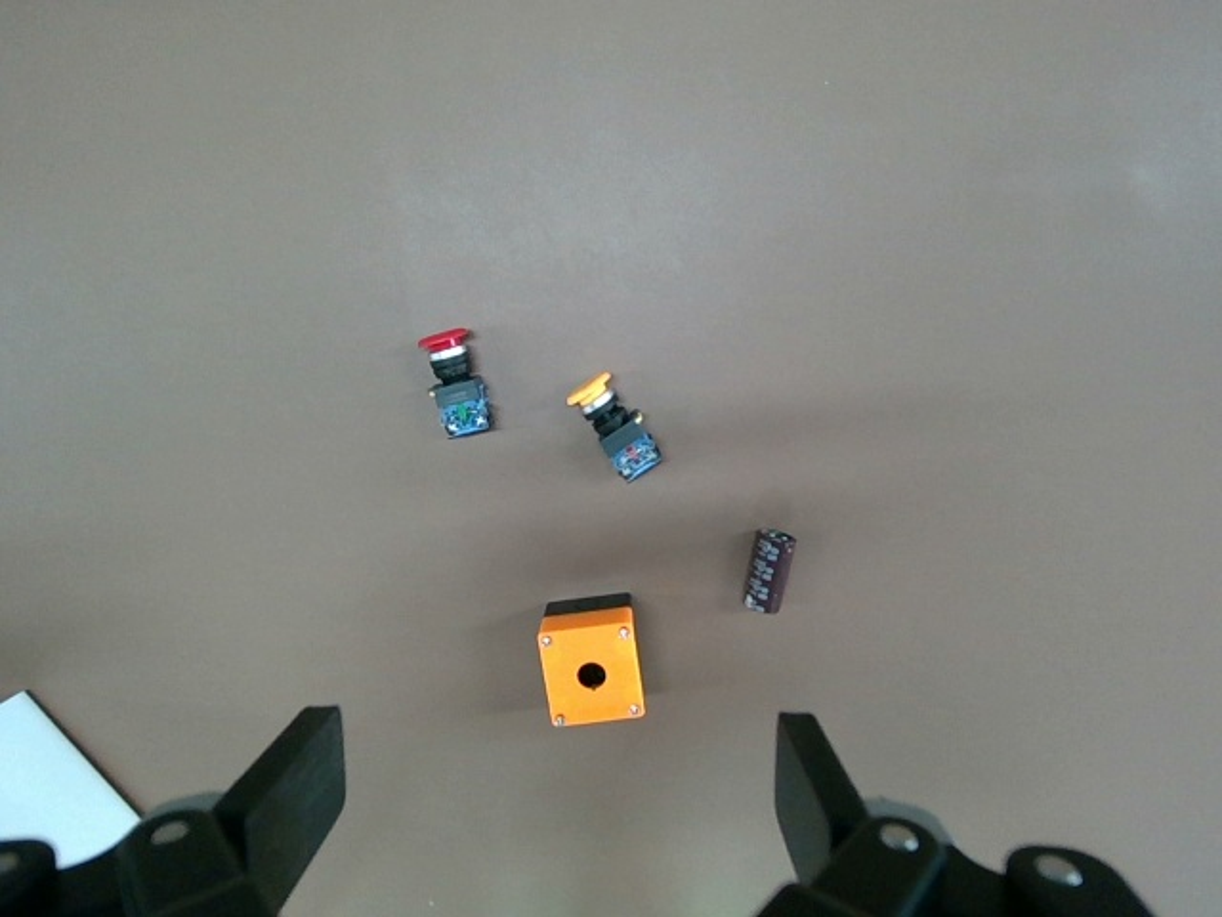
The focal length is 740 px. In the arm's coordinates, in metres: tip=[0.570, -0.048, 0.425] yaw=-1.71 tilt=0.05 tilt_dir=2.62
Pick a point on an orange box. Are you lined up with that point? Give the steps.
Orange box: pixel (587, 635)
Going straight down, the gripper lands at: (606, 453)
Offset right in the picture ≈ -0.015 m
Offset up in the picture ≈ -0.131 m
Picture right, in the arm's axes = (cos(yaw), sin(yaw)) = (cos(-1.71), sin(-1.71)) = (-0.139, -0.990)
Picture up, in the arm's axes = (-sin(yaw), cos(yaw)) = (0.990, -0.139)
Move = offset right · picture right + offset up · picture up = -0.015 · (-0.139, -0.990) + (-0.131) · (0.990, -0.139) = (-0.128, 0.033) m
Goal = tip + move = (0.570, -0.048) + (-0.128, 0.033) = (0.442, -0.015) m
Distance to move = √((-0.128)² + 0.033²) = 0.132 m
Lined up (within 0.02 m)? 0.132 ≥ 0.02, so no
